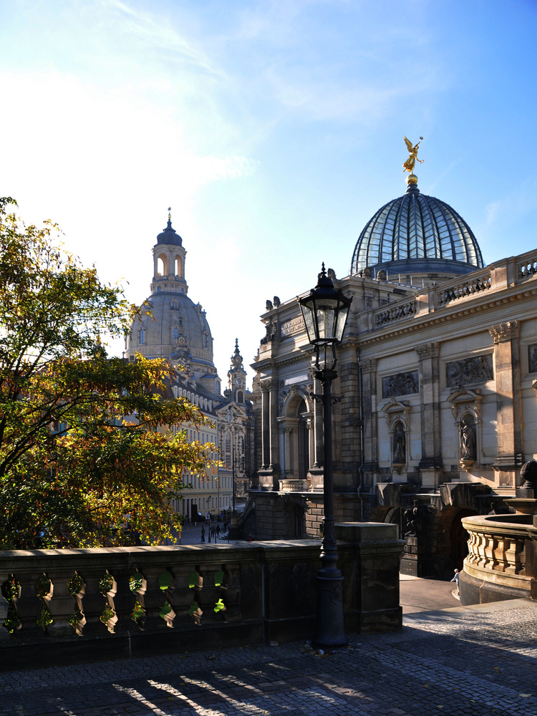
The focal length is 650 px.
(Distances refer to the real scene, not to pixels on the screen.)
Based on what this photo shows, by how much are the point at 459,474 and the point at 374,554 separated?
23.5m

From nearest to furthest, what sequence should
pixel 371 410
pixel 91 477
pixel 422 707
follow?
pixel 422 707, pixel 91 477, pixel 371 410

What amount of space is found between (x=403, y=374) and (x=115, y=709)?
3158 cm

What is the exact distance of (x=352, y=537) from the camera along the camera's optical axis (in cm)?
939

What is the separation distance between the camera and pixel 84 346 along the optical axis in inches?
554

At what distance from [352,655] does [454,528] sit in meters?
24.6

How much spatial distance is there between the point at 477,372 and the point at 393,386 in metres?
6.77

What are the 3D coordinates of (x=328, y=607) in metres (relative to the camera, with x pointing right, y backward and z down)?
(0.76, -8.32, 3.18)

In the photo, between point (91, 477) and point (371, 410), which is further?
point (371, 410)

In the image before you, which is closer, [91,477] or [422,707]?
[422,707]

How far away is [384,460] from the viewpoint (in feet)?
122

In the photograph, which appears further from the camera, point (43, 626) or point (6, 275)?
point (6, 275)

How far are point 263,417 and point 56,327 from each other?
3603cm

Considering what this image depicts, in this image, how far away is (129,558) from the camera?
7.63 m

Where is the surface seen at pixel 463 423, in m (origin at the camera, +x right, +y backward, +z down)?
(9.30, -31.17, 3.12)

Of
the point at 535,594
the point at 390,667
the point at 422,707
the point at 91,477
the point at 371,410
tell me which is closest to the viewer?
the point at 422,707

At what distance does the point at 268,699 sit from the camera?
21.0 feet

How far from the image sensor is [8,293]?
14109mm

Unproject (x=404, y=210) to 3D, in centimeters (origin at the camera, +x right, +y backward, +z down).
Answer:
(1196, -5731, -1290)

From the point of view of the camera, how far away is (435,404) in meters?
33.0

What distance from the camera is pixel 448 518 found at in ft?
101

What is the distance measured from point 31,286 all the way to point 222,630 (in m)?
9.30

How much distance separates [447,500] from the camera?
97.2 ft
